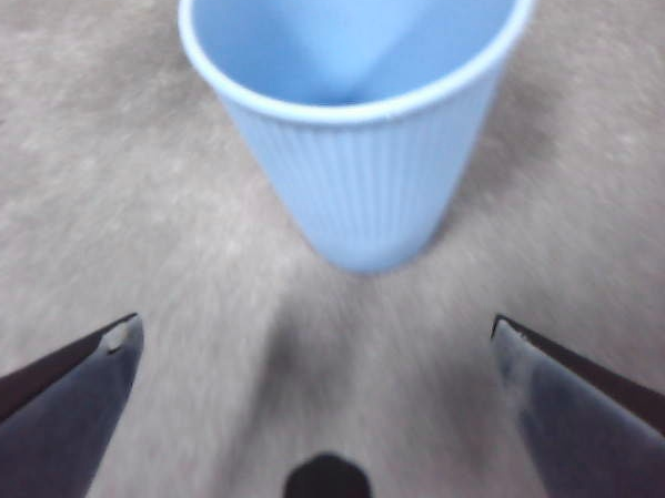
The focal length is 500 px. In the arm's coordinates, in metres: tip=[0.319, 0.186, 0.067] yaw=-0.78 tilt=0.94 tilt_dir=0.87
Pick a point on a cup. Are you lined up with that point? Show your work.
Cup: at (361, 111)
Spot straight below the gripper: (333, 379)
Offset right in the picture ≈ 0.014 m
Offset up in the picture ≈ 0.023 m
Picture right, in the arm's axes = (cos(yaw), sin(yaw)) = (cos(-0.78), sin(-0.78)) = (0.711, -0.703)
Picture up, in the arm's axes = (-sin(yaw), cos(yaw)) = (0.703, 0.711)
Move = offset right × picture right + offset up × picture up = 0.014 × (0.711, -0.703) + 0.023 × (0.703, 0.711) = (0.026, 0.007) m
Goal = tip + move = (0.319, 0.186) + (0.026, 0.007) = (0.345, 0.193) m
Length of the move = √(0.026² + 0.007²) = 0.027 m
Lined up (within 0.02 m)? 0.027 ≥ 0.02, so no
